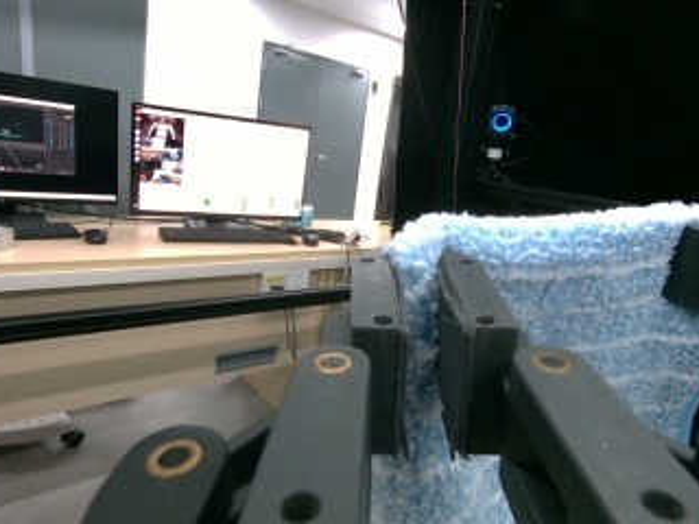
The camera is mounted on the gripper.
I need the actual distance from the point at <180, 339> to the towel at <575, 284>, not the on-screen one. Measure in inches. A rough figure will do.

Around 56 in.

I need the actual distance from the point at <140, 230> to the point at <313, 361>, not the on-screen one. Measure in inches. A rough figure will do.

Around 65 in.

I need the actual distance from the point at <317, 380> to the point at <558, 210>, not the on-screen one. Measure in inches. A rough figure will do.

Around 52 in.

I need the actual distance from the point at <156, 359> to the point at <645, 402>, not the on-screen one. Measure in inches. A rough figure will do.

Around 56 in.

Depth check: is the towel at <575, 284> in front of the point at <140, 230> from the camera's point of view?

yes

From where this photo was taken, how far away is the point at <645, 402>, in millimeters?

Estimated at 166 mm.

